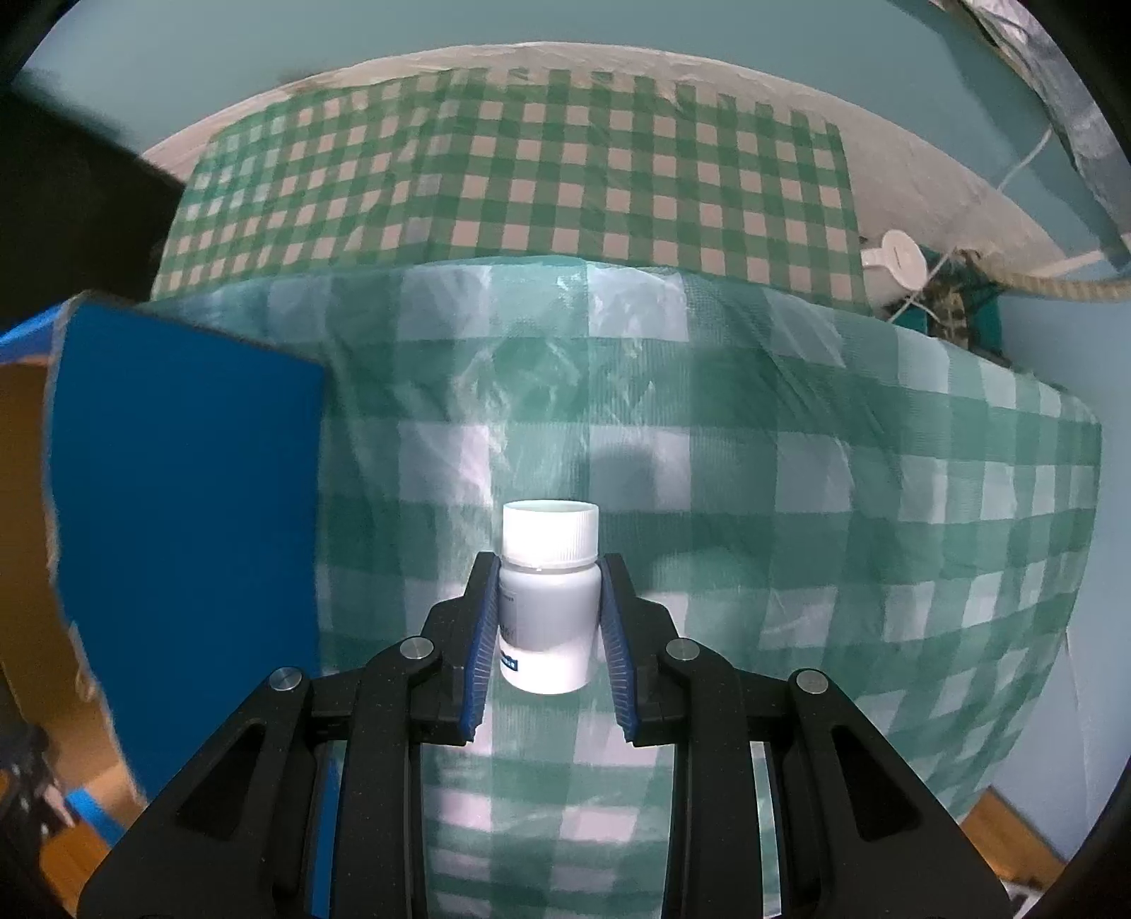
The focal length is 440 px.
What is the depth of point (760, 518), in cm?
14.3
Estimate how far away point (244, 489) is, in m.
0.11
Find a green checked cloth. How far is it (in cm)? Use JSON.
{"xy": [838, 493], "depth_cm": 14.0}
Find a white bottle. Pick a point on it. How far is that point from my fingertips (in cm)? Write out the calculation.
Where the fingertips would meet: at (551, 577), depth: about 12.9 cm
White bottle: at (548, 575), depth: about 10.1 cm
Forward = object depth - fingertip depth = 10.1 - 12.9 = -2.8 cm
Right of the fingertips: about -0.1 cm
Down from the fingertips: about -0.8 cm
Distance = sqrt(forward^2 + right^2 + down^2) = sqrt((-2.8)^2 + (-0.1)^2 + (-0.8)^2) = 2.9 cm
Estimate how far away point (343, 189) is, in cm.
49.8
